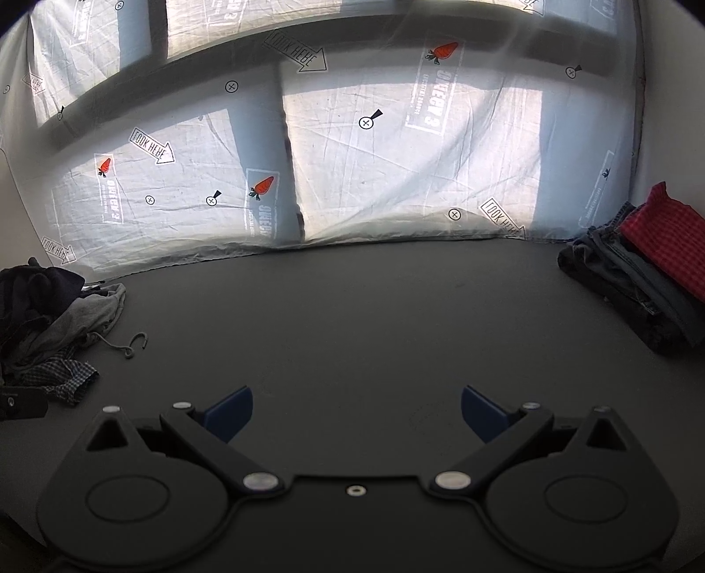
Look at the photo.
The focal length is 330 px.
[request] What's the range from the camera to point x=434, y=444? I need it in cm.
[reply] The depth is 36.0 cm.
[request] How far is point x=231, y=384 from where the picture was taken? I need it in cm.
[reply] I'd say 45.8 cm.
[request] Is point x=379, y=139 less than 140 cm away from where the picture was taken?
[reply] Yes.
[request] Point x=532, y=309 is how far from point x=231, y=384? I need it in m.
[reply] roughly 0.517 m
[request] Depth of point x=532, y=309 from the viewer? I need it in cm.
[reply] Somewhere near 53.2 cm.
